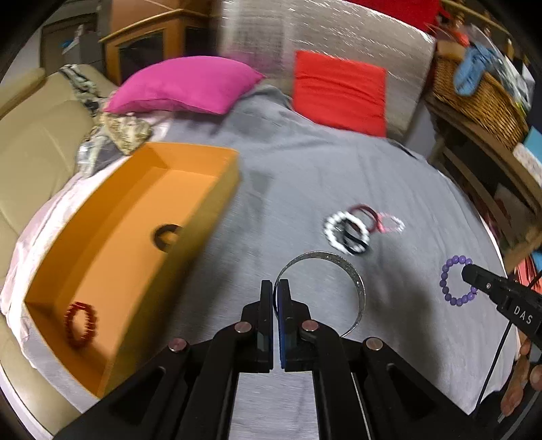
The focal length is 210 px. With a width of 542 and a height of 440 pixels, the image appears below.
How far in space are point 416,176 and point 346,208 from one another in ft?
1.060

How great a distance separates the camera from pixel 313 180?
1.214 ft

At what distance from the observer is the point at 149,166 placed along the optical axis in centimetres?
34.9

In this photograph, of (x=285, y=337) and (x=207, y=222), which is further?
(x=207, y=222)

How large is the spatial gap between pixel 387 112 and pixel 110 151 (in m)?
1.113

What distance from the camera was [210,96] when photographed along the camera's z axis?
359 millimetres

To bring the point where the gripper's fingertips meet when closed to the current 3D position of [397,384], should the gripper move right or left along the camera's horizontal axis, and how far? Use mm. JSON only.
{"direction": "right", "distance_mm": 44}

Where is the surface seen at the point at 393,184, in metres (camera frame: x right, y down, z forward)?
(0.276, -0.108, 0.401)

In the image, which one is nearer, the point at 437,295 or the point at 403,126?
the point at 437,295

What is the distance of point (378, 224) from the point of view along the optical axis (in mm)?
300

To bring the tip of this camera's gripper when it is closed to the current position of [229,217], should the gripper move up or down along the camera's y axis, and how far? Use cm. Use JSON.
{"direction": "up", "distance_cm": 5.6}

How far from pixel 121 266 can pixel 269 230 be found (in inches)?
8.42

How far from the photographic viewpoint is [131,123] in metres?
0.425

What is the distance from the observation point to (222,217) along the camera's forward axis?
281 millimetres

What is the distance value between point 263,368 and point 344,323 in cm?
17.4

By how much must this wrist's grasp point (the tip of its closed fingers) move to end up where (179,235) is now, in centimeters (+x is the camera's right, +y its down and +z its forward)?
(-9.2, -3.3, 6.7)

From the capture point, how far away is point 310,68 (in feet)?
2.099

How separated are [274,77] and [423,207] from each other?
2.702 feet

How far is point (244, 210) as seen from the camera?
30.3cm

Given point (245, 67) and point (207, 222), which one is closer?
point (207, 222)

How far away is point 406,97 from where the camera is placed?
664 millimetres

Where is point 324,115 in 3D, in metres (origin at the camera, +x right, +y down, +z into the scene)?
(0.196, -0.428, 0.653)

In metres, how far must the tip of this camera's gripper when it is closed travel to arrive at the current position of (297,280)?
0.121

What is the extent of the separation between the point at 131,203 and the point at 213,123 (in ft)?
1.003

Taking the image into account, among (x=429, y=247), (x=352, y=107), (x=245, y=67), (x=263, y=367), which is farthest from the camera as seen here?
(x=352, y=107)

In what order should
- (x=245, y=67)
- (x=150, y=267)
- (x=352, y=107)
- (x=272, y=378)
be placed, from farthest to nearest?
(x=352, y=107)
(x=245, y=67)
(x=150, y=267)
(x=272, y=378)

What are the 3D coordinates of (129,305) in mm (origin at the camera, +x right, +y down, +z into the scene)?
(-167, 86, 194)
